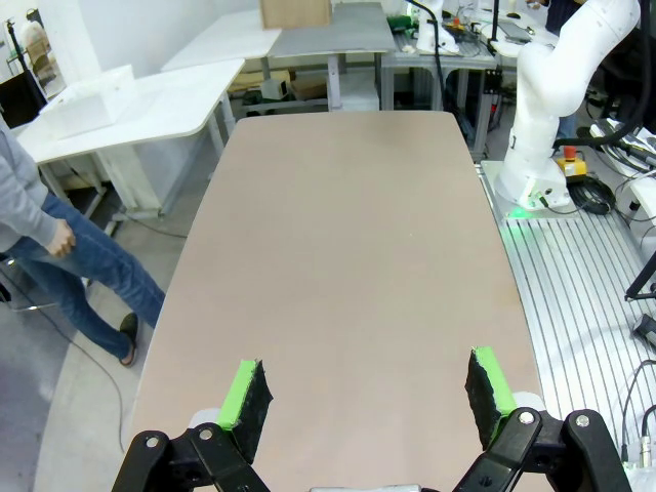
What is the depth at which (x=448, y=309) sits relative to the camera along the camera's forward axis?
56.4 centimetres

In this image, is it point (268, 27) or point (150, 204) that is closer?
point (268, 27)

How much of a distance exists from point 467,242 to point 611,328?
1.309 ft

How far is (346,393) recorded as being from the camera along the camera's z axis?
1.609 ft

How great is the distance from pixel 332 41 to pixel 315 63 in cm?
178.9

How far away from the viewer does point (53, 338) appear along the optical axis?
64.31 inches

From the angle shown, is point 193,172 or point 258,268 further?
point 193,172

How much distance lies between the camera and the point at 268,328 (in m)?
0.57

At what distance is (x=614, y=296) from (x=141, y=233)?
7.769ft

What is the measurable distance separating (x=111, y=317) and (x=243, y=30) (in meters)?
1.91

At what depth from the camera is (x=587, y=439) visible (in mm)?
74

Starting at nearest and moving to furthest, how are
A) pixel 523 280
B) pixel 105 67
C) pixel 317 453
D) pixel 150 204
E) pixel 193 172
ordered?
pixel 317 453
pixel 523 280
pixel 105 67
pixel 150 204
pixel 193 172

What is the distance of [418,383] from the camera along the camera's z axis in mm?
491

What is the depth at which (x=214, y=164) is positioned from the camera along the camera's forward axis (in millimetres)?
2517

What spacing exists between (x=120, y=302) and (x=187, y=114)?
116.3cm

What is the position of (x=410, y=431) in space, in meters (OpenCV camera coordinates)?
(0.098, 0.218, 0.449)

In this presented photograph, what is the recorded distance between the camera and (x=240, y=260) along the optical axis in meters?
0.66

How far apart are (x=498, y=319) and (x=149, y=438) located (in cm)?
55.4

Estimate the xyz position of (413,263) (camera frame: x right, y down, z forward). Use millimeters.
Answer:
(134, -3, 627)

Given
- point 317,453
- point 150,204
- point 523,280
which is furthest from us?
point 150,204

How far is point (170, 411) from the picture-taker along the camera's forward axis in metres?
0.48

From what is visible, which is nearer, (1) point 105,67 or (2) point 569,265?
(2) point 569,265

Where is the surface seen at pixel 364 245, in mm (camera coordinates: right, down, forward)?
(51, -36, 660)
